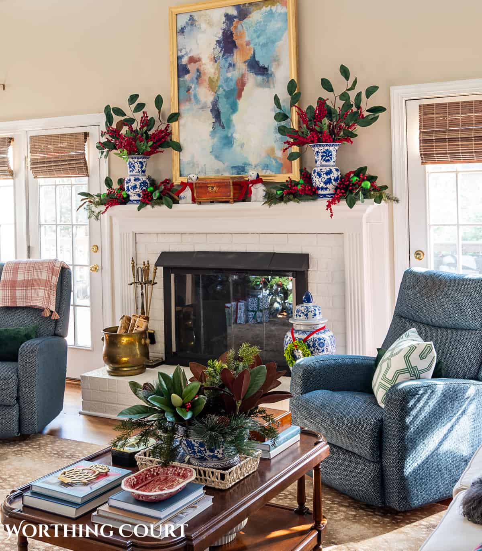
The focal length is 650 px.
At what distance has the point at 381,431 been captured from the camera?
280cm

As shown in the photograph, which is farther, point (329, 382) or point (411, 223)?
point (411, 223)

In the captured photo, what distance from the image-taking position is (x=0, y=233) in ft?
18.7

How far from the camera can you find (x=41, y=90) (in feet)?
17.4

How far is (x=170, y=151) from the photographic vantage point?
15.8 feet

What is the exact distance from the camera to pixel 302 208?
4.23 m

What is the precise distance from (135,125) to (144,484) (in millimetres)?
3511

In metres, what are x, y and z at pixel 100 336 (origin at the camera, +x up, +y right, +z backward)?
(-0.49, -1.13, -5.23)

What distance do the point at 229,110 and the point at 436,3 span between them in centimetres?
148

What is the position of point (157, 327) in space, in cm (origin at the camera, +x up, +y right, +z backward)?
(-39, -63, -491)

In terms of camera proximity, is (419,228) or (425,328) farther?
(419,228)

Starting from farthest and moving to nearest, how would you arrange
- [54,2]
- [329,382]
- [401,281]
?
[54,2], [401,281], [329,382]

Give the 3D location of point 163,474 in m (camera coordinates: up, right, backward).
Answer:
(-0.62, -0.24, -2.02)

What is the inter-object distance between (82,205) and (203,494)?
3.40m

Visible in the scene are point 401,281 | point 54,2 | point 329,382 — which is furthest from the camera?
point 54,2

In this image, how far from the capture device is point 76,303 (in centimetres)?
539

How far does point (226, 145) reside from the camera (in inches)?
180

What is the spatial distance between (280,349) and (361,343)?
575 millimetres

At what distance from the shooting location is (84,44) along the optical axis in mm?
5078

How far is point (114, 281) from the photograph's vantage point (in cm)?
509

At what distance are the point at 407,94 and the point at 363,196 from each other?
69 centimetres

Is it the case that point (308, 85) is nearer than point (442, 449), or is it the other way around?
point (442, 449)

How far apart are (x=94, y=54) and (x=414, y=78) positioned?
2.48 m
